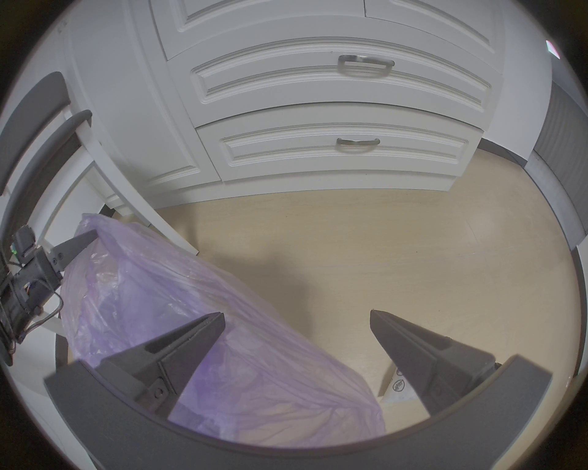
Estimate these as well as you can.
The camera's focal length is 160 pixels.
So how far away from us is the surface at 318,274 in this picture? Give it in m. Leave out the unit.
0.349
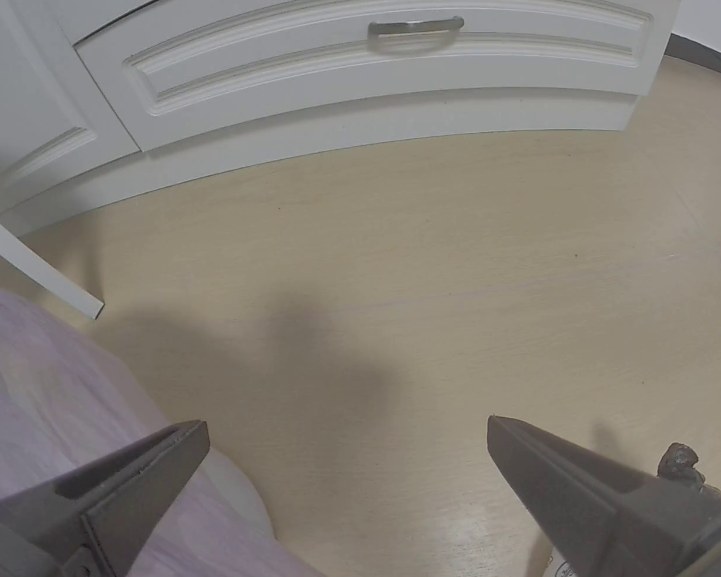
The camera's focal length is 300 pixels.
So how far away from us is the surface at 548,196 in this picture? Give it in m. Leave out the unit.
0.344
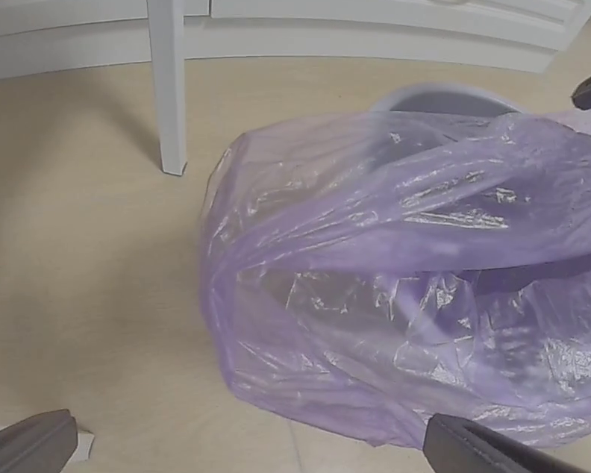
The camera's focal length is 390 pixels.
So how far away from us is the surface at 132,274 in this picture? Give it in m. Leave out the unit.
0.394
